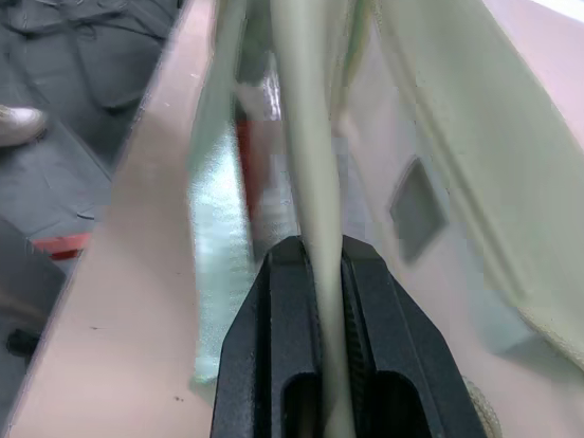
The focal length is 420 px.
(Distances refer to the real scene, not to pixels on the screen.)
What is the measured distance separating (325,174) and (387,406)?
4.3 cm

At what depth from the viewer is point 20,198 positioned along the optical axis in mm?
936

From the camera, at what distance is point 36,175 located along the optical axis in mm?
978

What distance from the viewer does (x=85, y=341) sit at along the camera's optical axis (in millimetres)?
177

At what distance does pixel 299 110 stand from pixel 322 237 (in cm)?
2.7

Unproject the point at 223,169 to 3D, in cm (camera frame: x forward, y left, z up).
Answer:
(12.2, 2.0, 1.4)

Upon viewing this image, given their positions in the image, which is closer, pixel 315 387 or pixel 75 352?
pixel 315 387

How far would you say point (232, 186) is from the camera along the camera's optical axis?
12.1 cm

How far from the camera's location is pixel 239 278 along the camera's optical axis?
10.9 centimetres

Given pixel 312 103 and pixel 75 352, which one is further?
pixel 75 352

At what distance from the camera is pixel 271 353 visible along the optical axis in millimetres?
62

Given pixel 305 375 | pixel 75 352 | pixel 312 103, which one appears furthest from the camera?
pixel 75 352

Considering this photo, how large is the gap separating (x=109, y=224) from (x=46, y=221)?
863 mm

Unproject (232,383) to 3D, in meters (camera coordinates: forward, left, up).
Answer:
(0.061, 0.009, -0.024)

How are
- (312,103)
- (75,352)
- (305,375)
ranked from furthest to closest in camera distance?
(75,352) → (312,103) → (305,375)

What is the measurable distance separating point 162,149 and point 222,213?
0.482 ft

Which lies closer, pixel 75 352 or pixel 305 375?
pixel 305 375

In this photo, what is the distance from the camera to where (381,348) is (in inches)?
2.49

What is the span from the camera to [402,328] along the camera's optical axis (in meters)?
0.07

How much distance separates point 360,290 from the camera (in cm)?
7.1

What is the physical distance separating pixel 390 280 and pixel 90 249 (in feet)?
0.56

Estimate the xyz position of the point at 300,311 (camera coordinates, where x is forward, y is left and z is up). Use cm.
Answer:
(6.7, -0.1, -1.5)
